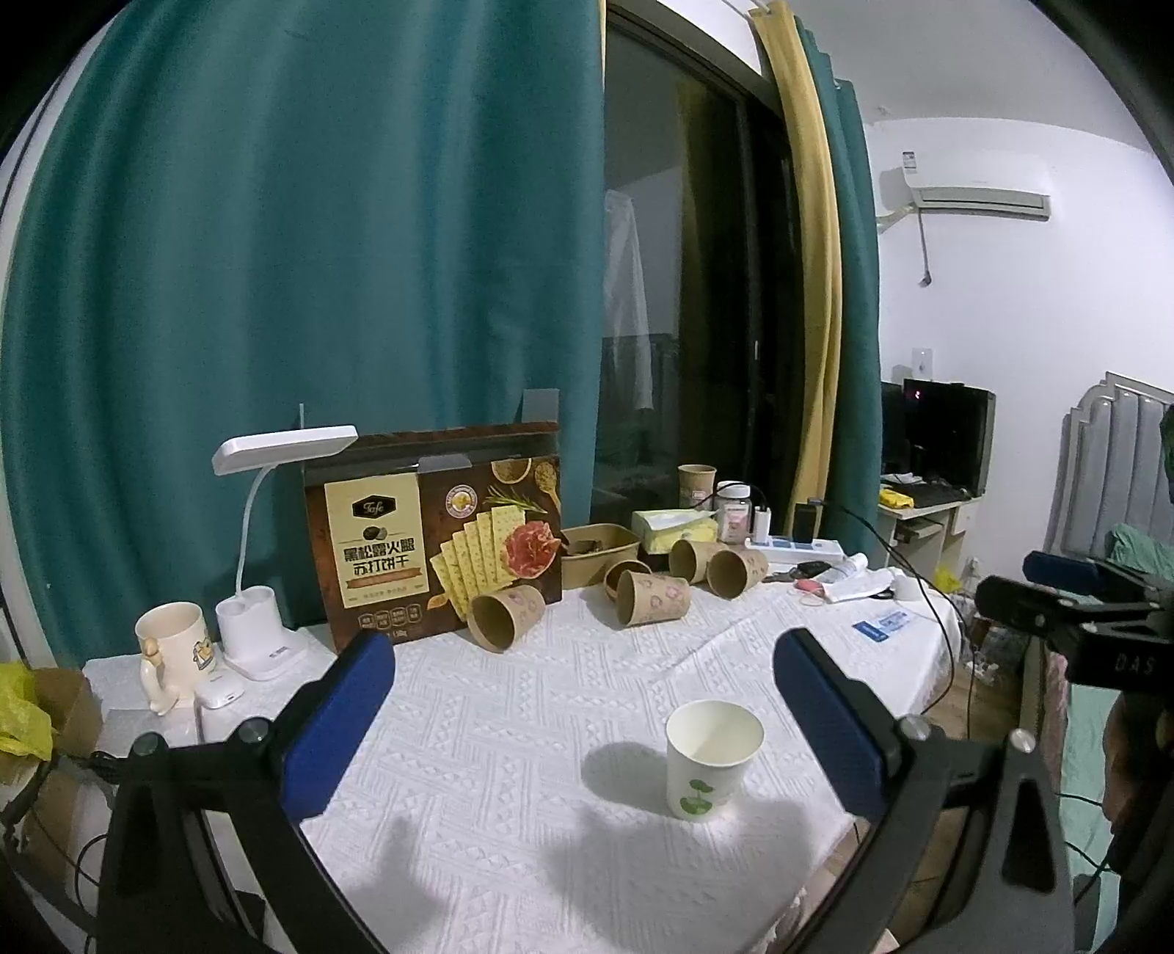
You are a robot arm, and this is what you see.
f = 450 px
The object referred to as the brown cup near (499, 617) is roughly 9.9 cm long.
